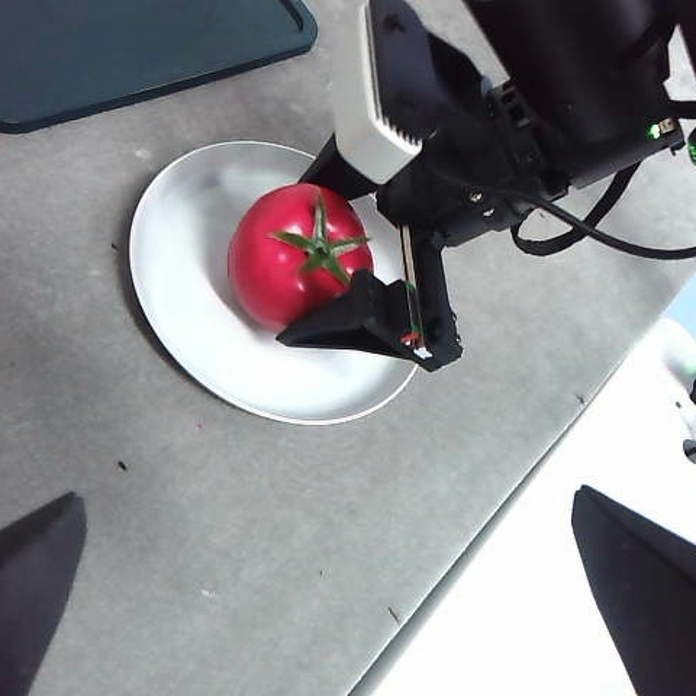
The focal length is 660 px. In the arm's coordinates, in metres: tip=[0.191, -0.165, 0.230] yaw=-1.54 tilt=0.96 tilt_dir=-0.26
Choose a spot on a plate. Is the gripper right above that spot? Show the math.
Plate: at (193, 206)
Going straight down, the gripper lands at: (154, 649)
Gap right in the image ≈ -0.012 m (as if seen from straight overhead; perspective puts the point's pixel right of the landing spot)
Gap up in the image ≈ 0.237 m
Image right, in the arm's axes = (cos(yaw), sin(yaw)) = (cos(-1.54), sin(-1.54)) = (0.031, -1.000)
Image up, in the arm's axes = (-sin(yaw), cos(yaw)) = (1.000, 0.031)
Move = gap right × image right + gap up × image up = -0.012 × (0.031, -1.000) + 0.237 × (1.000, 0.031) = (0.237, 0.019) m
New position = tip + move = (0.191, -0.165) + (0.237, 0.019) = (0.428, -0.146) m
Distance to move = √(0.237² + 0.019²) = 0.238 m
Lined up (within 0.02 m)? 0.238 ≥ 0.02, so no
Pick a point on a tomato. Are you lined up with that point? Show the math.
Tomato: at (299, 245)
Going straight down, the gripper lands at: (154, 649)
Gap right in the image ≈ 0.038 m
Gap up in the image ≈ 0.181 m
Image right, in the arm's axes = (cos(yaw), sin(yaw)) = (cos(-1.54), sin(-1.54)) = (0.031, -1.000)
Image up, in the arm's axes = (-sin(yaw), cos(yaw)) = (1.000, 0.031)
Move = gap right × image right + gap up × image up = 0.038 × (0.031, -1.000) + 0.181 × (1.000, 0.031) = (0.182, -0.032) m
New position = tip + move = (0.191, -0.165) + (0.182, -0.032) = (0.373, -0.197) m
Distance to move = √(0.182² + (-0.032)²) = 0.185 m
Lined up (within 0.02 m)? 0.185 ≥ 0.02, so no
